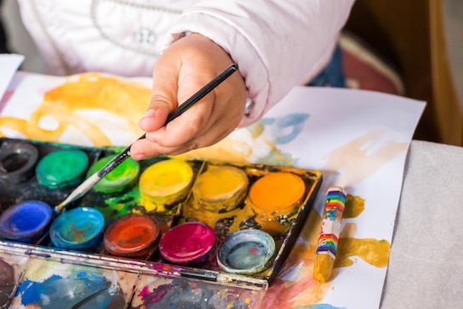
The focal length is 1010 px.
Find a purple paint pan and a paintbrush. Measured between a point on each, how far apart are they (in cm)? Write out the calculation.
Purple paint pan: pixel (187, 243), depth ≈ 50.5 cm
Paintbrush: pixel (125, 151), depth ≈ 50.8 cm
Offset across the image ≈ 5.5 cm
Depth offset = 50.8 - 50.5 = 0.3 cm
Straight-line distance = √(offset across the image² + depth offset²) = √(5.5² + 0.3²) = 5.5 cm
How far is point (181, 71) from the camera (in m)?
0.509
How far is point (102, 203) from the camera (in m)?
0.545
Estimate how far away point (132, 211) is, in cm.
53.7
